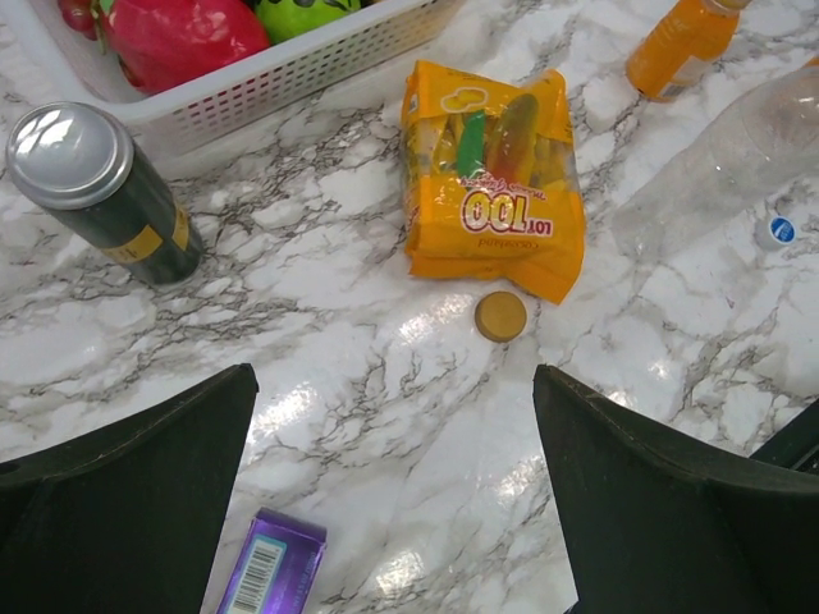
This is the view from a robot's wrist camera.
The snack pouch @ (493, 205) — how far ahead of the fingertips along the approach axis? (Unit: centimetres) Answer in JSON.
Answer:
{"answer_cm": 19.8}
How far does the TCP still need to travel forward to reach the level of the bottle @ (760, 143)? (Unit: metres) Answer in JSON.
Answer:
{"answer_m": 0.198}
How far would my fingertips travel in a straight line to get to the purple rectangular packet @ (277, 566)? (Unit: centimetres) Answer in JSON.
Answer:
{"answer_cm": 21.7}
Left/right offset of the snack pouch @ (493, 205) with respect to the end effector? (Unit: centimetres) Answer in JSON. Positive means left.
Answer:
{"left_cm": -6.2}
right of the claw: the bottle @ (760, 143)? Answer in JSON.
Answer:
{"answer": true}
